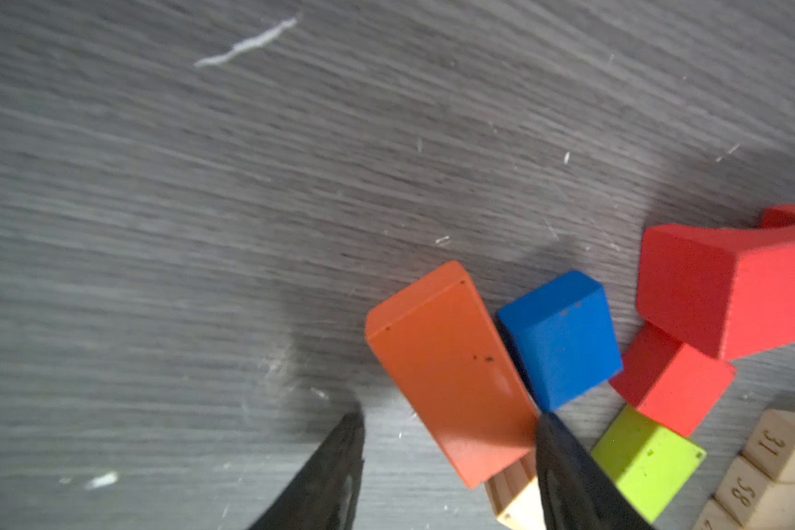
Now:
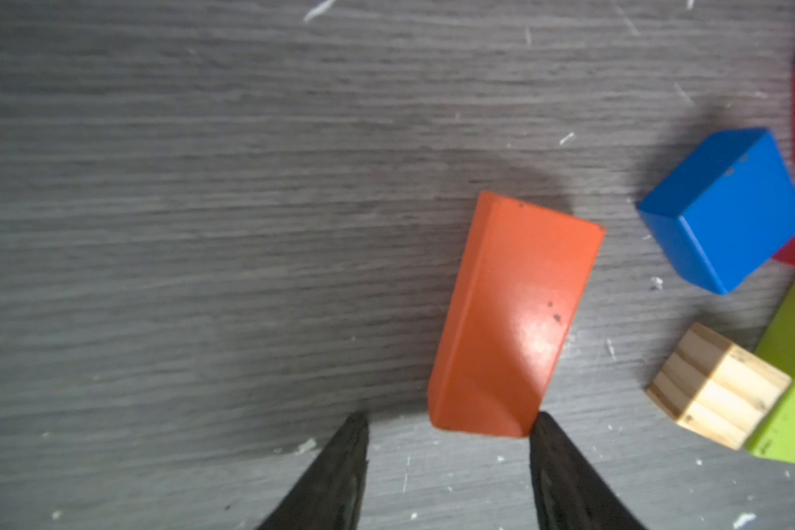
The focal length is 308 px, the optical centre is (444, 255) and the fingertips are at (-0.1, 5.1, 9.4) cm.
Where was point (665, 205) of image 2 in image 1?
[516, 320]
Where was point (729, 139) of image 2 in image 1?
[573, 283]
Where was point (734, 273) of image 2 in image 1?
[568, 389]
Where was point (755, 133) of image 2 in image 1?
[592, 285]
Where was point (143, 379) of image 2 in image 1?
out of view
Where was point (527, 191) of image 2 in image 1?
[396, 276]
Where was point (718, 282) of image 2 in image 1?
[550, 394]
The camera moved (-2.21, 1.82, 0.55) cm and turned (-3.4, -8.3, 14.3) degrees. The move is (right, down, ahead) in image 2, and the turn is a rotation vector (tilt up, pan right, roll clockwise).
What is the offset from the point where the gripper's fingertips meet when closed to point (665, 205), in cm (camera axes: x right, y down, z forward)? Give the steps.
In image 1: (516, 320)
Lens distortion: small
Without the rotation = (516, 320) rotated by (3.4, 8.3, -14.3) degrees = (576, 278)
Disparity in x = 576 − 665 = -89 px
Pixels from centre = 576 − 444 = 132 px
Depth = (focal length × move right − pixels from centre × move ahead) / disparity = (308 × (-2.21) − 132 × 0.55) / (-89) = (-680.68 − 72.6) / (-89) = -753.28 / (-89) = 8.5 cm
Right of the camera = (x − centre x) × depth / focal length = (665 − 444) × 8.5 / 308 = 6.1 cm
Down from the camera = (y − centre y) × depth / focal length = (205 − 255) × 8.5 / 308 = -1.4 cm
From the fingertips = (right, down, depth) − fingertips = (6.1, -1.4, 8.5) − (-0.1, 5.1, 9.4) = (6.2, -6.5, -0.9) cm
Between the fingers? no
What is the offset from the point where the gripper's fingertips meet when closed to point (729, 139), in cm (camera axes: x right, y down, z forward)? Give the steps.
In image 1: (573, 283)
Lens distortion: small
Without the rotation = (573, 283) rotated by (3.4, 8.3, -14.3) degrees = (630, 225)
Disparity in x = 630 − 729 = -99 px
Pixels from centre = 630 − 444 = 186 px
Depth = (focal length × move right − pixels from centre × move ahead) / disparity = (308 × (-2.21) − 186 × 0.55) / (-99) = (-680.68 − 102.3) / (-99) = -782.98 / (-99) = 7.9 cm
Right of the camera ≈ 7.3 cm
Down from the camera ≈ -2.8 cm
From the fingertips = (right, down, depth) − fingertips = (7.3, -2.8, 7.9) − (-0.1, 5.1, 9.4) = (7.4, -7.9, -1.5) cm
Between the fingers? no
